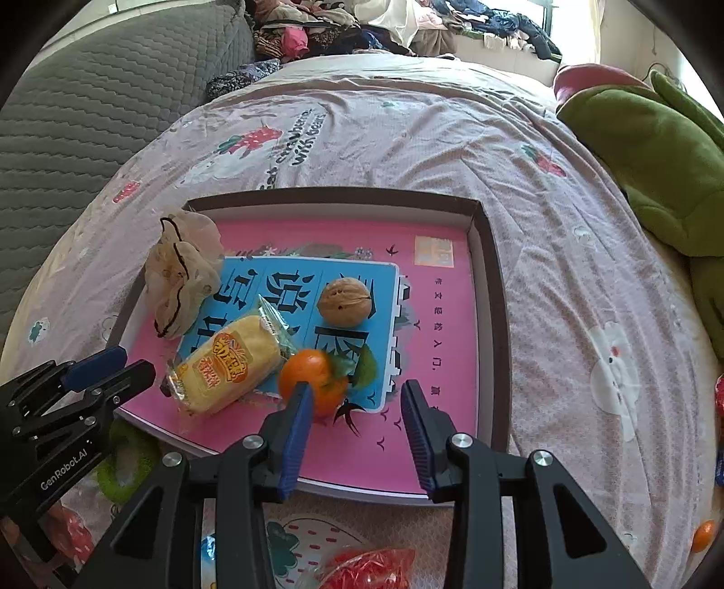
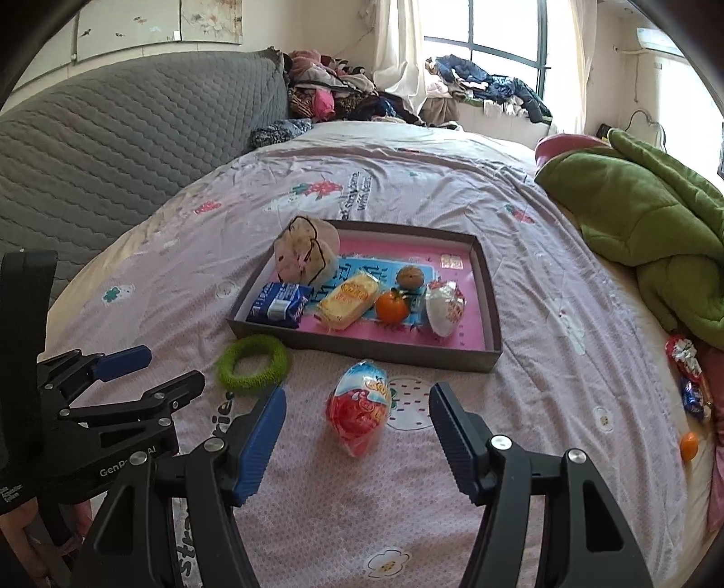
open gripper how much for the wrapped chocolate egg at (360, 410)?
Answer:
4.6 cm
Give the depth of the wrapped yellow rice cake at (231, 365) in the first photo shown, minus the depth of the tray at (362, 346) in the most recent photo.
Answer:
-11.9 cm
